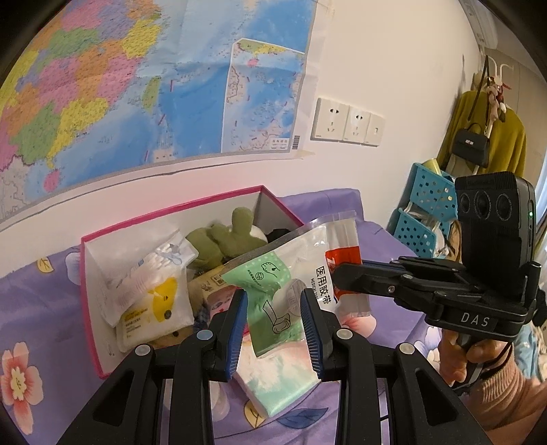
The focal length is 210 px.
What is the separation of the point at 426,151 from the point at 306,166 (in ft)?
2.135

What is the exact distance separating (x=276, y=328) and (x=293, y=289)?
0.071 ft

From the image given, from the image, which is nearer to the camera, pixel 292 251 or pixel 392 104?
pixel 292 251

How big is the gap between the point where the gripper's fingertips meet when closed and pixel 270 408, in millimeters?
111

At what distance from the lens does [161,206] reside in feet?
0.939

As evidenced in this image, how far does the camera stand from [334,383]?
0.201 m

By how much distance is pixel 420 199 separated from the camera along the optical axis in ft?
2.201

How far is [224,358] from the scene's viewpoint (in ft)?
0.199

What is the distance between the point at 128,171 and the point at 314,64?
33.2 cm

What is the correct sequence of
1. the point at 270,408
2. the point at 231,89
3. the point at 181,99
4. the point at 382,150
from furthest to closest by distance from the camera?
the point at 382,150 > the point at 231,89 > the point at 181,99 > the point at 270,408

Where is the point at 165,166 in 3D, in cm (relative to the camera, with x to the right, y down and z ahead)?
(-15.2, -10.2, 25.4)

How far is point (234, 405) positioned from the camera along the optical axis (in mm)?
171

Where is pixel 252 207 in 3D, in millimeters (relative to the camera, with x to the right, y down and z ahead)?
(-34, -50, 329)

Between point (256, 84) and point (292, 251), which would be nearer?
point (292, 251)

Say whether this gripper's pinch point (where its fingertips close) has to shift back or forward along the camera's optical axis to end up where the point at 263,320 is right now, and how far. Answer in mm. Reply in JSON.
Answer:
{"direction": "back", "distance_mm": 33}

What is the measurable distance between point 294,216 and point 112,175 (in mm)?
259

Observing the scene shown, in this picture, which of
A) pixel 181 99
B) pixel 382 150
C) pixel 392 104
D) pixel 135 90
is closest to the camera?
pixel 135 90

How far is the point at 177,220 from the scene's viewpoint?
0.259 meters

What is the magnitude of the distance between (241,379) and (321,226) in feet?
0.496

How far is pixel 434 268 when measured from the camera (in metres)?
0.151

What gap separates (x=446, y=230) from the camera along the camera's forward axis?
780mm

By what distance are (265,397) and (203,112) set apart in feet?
1.098

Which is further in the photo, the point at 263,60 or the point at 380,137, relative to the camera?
the point at 380,137

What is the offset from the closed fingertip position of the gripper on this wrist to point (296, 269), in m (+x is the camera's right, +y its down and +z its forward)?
(0.011, -0.020, -0.031)

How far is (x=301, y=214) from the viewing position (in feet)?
1.405

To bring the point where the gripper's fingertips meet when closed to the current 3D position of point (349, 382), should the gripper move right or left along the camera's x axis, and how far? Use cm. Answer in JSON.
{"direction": "right", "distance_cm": 2.0}

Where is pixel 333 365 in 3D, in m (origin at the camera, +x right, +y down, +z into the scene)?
(0.019, 0.040, 0.057)
